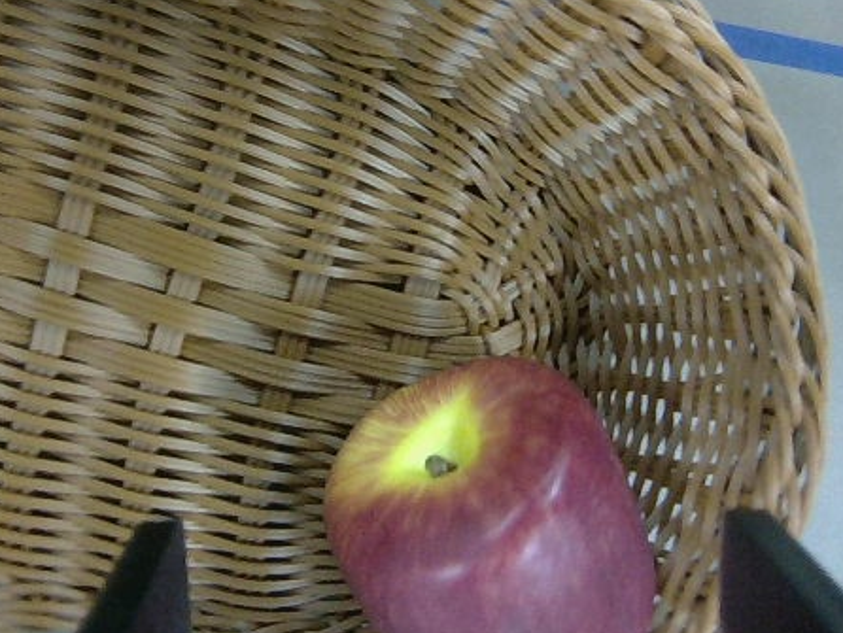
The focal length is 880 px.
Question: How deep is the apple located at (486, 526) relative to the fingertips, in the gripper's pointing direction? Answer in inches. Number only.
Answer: 1.8

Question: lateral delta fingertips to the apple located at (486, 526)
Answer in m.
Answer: right 0.012

